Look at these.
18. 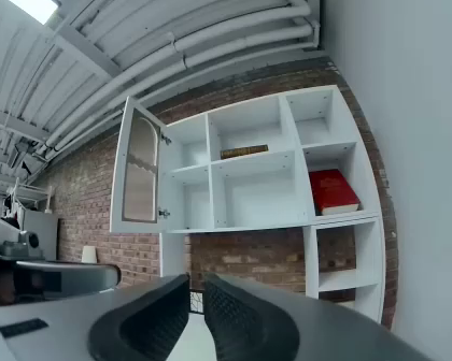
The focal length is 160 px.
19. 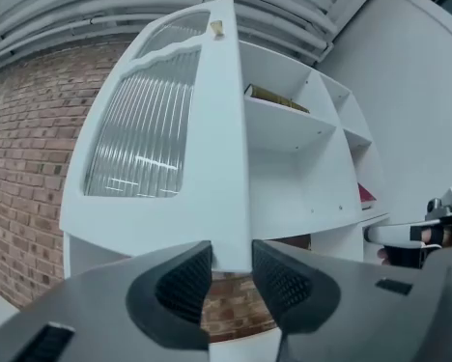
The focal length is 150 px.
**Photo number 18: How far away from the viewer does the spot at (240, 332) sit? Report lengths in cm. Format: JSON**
{"result_cm": 7.3}

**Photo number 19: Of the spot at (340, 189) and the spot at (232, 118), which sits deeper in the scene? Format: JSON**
{"result": "spot at (340, 189)"}

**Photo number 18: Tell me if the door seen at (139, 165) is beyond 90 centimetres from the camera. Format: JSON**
{"result": false}

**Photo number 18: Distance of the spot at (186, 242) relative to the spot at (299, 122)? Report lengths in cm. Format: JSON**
{"result_cm": 104.3}

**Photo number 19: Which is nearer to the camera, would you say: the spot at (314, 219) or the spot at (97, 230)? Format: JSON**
{"result": "spot at (97, 230)"}

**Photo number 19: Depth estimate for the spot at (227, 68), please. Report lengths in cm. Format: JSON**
{"result_cm": 14.8}

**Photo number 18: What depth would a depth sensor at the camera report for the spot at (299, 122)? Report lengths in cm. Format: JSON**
{"result_cm": 96.0}

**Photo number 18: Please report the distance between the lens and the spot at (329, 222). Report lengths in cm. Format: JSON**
{"result_cm": 57.7}

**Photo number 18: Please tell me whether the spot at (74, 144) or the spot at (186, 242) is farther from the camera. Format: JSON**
{"result": "spot at (74, 144)"}

